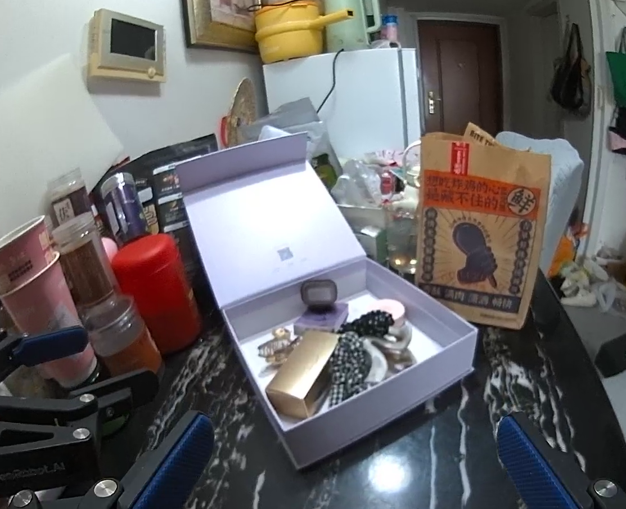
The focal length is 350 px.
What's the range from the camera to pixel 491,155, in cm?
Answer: 33.0 centimetres, roughly.
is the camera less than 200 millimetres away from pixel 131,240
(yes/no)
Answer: no
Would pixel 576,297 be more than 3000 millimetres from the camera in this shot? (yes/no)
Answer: no
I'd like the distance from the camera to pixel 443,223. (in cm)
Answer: It's 39.3 centimetres away.
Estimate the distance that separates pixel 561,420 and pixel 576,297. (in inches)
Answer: roughly 65.9 inches
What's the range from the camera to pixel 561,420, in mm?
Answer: Looks like 253 millimetres.
